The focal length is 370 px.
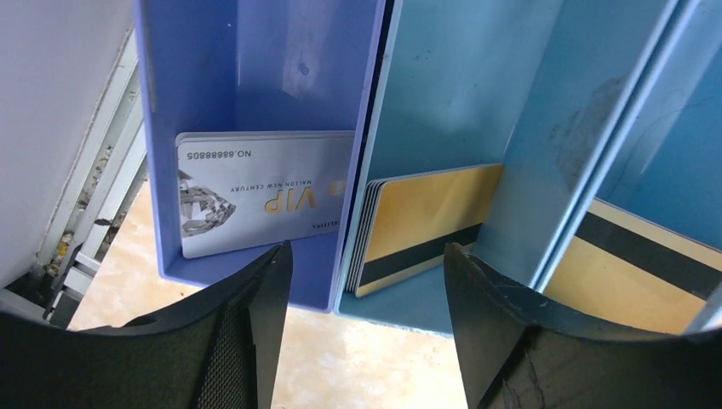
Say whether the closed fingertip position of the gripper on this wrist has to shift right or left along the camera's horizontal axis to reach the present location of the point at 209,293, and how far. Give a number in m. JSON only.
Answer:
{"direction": "left", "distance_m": 0.040}

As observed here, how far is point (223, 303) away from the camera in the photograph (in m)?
0.084

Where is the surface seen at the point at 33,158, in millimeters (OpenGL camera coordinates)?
(-210, 29, -229)

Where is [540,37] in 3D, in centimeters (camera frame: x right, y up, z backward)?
(7.8, 7.5, -16.4)

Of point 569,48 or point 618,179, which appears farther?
point 618,179

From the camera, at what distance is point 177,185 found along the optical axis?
14.4 cm

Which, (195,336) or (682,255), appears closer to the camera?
(195,336)

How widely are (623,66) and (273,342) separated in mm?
145

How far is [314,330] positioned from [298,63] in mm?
175

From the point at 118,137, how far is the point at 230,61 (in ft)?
0.489

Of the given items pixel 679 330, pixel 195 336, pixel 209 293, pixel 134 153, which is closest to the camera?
pixel 195 336

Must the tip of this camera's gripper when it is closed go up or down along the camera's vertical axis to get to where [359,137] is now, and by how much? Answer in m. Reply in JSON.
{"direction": "up", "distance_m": 0.041}

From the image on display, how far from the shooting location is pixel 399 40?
167mm

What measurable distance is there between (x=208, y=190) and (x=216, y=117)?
0.122ft

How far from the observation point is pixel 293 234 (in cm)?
18.6

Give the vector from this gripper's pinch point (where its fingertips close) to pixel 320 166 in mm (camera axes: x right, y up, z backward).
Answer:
(-22, 38, -29)

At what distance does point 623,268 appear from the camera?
5.86 inches

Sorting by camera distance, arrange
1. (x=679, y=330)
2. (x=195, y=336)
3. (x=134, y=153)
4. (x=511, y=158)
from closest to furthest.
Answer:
(x=195, y=336)
(x=679, y=330)
(x=511, y=158)
(x=134, y=153)

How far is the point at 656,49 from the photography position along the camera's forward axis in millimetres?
111

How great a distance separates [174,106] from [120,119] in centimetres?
16.1

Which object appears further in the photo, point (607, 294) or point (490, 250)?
point (490, 250)

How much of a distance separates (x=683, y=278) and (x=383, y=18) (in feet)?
0.473

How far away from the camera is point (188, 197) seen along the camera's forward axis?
5.85 inches

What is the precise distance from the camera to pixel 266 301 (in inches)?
4.37

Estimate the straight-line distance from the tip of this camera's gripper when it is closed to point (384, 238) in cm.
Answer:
0.9

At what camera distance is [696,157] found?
0.558 feet

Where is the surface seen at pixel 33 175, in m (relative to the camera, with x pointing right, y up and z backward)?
(-0.219, 0.019, -0.239)
